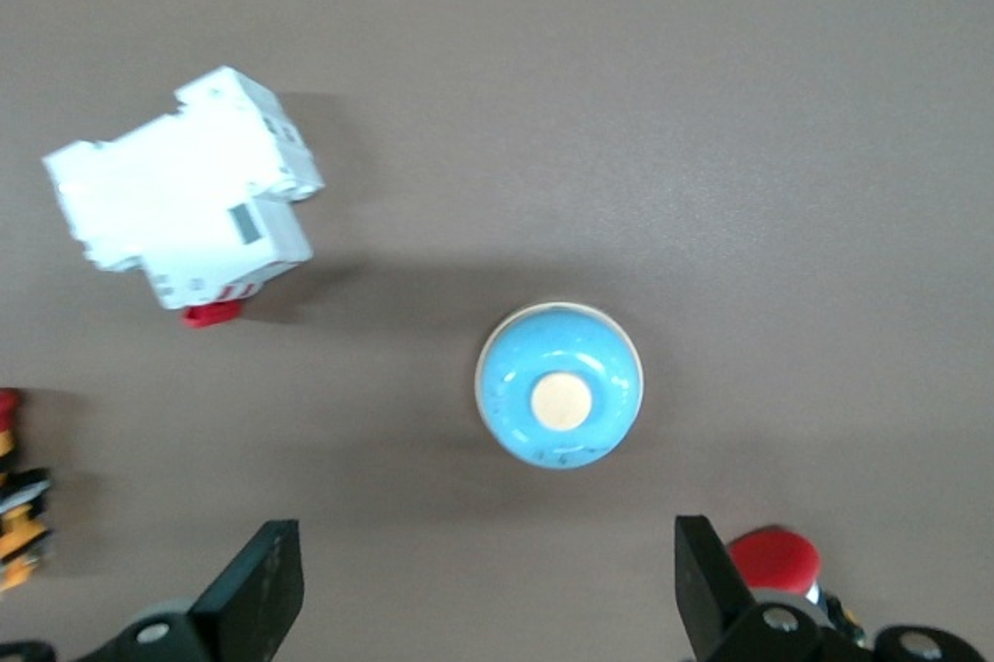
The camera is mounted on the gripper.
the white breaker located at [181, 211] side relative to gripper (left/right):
Left.
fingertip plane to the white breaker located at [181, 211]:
65 mm.
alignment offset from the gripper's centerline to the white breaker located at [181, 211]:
108 mm left, 83 mm up.
